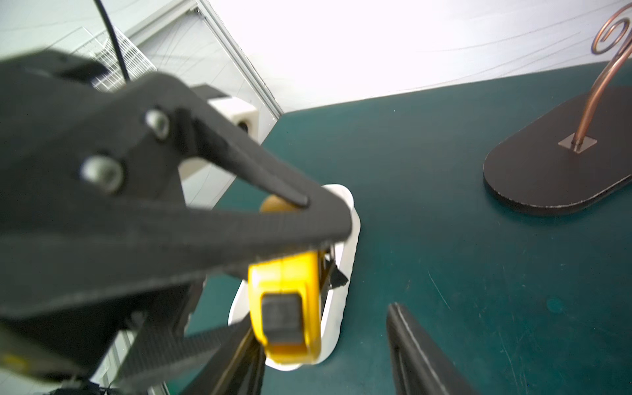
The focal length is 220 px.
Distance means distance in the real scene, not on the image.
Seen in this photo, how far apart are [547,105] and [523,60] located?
10.7cm

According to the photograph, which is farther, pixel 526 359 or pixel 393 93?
pixel 393 93

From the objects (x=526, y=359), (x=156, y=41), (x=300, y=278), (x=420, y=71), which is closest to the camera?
(x=300, y=278)

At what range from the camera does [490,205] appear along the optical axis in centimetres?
31.2

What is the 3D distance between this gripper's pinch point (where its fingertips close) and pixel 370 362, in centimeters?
23.1

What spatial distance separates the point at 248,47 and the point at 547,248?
0.80m

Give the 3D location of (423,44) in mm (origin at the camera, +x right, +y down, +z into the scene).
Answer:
(217, -295, 471)

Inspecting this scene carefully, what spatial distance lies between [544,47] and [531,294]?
0.40 metres

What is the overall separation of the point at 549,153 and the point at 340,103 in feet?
1.67

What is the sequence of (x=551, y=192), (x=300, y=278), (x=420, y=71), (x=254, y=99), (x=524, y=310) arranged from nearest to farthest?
(x=300, y=278) < (x=524, y=310) < (x=551, y=192) < (x=420, y=71) < (x=254, y=99)

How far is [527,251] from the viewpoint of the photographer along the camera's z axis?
0.26 m

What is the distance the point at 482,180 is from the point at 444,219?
83 mm

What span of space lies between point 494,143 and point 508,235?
0.16 metres

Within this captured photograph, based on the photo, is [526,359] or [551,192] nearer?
[526,359]

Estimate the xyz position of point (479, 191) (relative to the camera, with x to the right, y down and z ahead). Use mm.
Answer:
(237, -2, 331)

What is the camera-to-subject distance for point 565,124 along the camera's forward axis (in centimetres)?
31.1

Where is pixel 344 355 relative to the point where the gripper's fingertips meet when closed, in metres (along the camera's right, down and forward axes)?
(0.030, 0.144, 0.189)

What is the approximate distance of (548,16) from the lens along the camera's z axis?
0.36 metres

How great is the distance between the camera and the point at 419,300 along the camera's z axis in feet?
0.93

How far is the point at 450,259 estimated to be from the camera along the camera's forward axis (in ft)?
0.97

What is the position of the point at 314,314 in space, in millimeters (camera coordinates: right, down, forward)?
(-2, 36, 71)

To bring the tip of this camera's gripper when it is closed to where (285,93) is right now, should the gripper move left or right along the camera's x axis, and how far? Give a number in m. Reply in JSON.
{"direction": "left", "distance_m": 0.120}

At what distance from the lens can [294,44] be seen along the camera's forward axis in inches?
23.69

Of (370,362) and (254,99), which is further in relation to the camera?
(254,99)

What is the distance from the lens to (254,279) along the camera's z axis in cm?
7.0

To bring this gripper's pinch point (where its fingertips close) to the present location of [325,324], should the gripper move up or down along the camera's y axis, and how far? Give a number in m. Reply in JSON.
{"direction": "down", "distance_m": 0.096}

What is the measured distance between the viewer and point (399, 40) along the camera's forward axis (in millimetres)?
488
